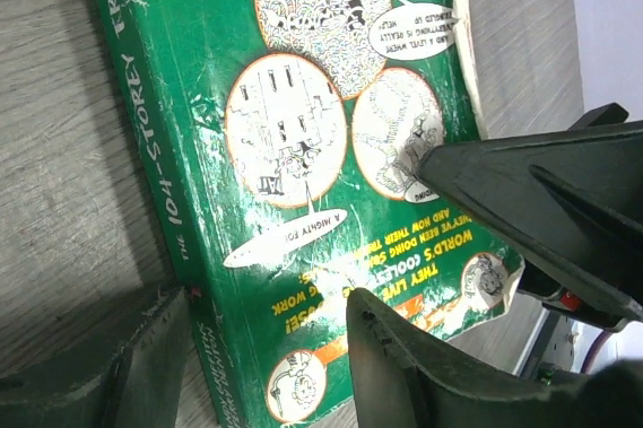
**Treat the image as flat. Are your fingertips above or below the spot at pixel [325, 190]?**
below

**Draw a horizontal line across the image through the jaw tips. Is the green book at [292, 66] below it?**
no

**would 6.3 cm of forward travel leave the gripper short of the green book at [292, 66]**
no

